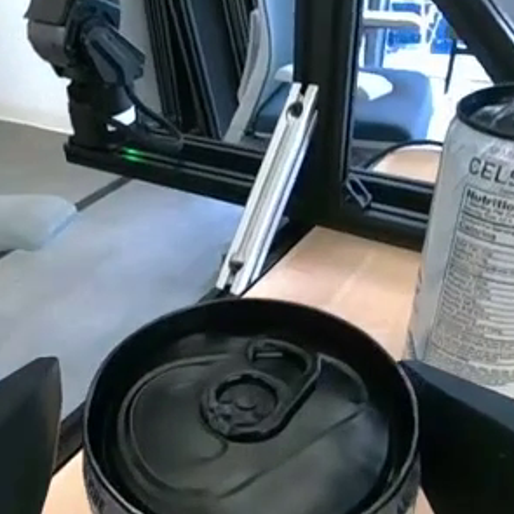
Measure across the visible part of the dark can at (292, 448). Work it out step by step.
Real size ~ 5.0 cm
Opposite edges: (84, 448), (415, 448)
Size in the image = 415 - 84 = 331 px
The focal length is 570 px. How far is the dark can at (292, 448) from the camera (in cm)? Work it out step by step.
Depth = focal length * real size / size in the image = 570 * 5.0 / 331 = 8.6 cm
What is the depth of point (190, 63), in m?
1.622
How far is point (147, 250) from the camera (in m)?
1.859
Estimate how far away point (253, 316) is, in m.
0.105
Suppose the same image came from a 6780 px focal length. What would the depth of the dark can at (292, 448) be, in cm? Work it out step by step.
Depth = focal length * real size / size in the image = 6780 * 5.0 / 331 = 102.4 cm
